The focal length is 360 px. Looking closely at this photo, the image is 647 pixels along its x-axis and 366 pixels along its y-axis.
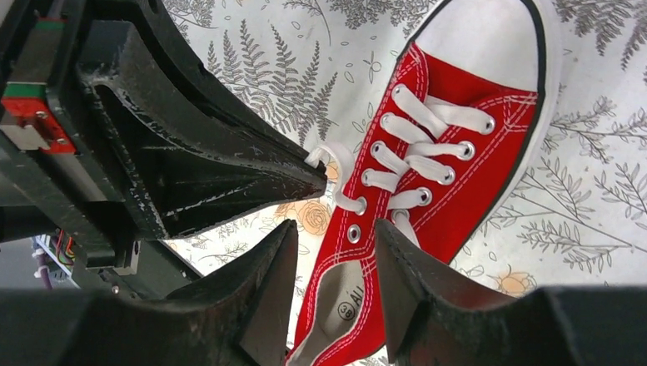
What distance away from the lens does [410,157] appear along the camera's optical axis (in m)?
0.183

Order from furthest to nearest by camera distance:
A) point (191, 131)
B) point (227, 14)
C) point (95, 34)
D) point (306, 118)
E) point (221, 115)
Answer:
point (227, 14) → point (306, 118) → point (221, 115) → point (191, 131) → point (95, 34)

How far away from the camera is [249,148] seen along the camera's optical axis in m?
0.147

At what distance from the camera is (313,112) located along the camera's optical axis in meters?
0.269

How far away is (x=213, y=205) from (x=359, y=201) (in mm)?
73

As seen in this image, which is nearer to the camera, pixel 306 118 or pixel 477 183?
pixel 477 183

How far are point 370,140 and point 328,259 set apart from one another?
0.070m

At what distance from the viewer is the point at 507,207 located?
0.213 meters

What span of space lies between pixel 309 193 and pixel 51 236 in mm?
440

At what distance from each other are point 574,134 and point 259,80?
8.66 inches

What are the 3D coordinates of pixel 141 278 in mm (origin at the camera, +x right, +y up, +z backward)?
(-192, -101, -388)

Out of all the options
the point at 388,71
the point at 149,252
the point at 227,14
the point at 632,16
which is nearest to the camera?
the point at 632,16

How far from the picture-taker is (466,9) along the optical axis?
171 mm

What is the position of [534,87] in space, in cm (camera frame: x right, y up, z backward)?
(10.1, 4.6, -16.8)

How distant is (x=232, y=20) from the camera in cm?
29.5

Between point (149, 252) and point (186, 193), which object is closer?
point (186, 193)

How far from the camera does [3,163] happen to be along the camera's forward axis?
9.3cm

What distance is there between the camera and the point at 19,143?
0.290 ft

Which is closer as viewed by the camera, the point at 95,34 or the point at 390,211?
the point at 95,34

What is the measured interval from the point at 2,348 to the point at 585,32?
24.7 centimetres

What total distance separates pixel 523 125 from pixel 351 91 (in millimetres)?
117

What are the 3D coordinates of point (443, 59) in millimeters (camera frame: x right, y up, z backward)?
(61, 63, -179)

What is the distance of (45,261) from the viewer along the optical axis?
0.477m
